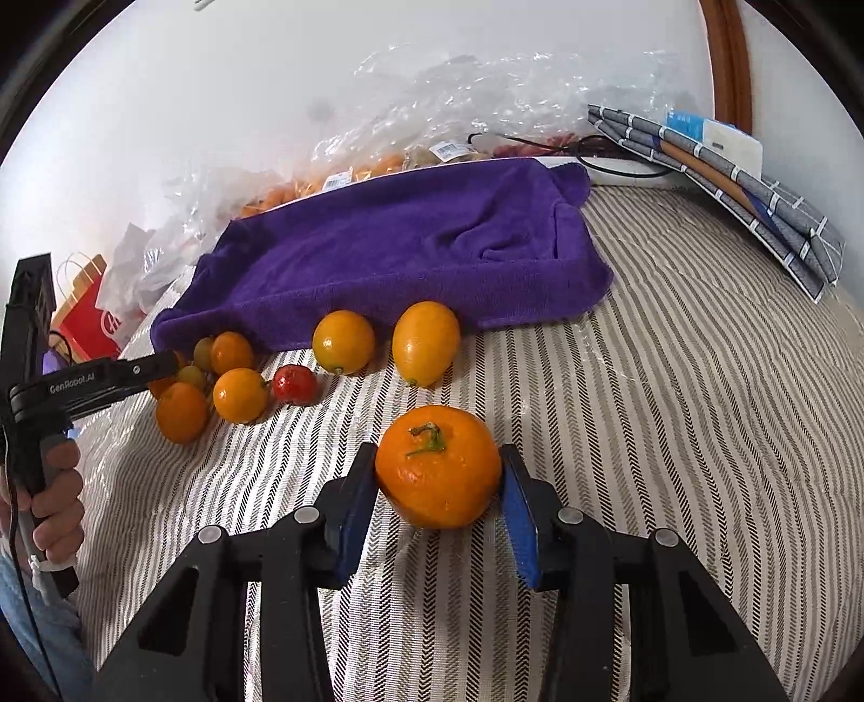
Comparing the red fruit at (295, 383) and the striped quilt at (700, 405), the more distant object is the red fruit.
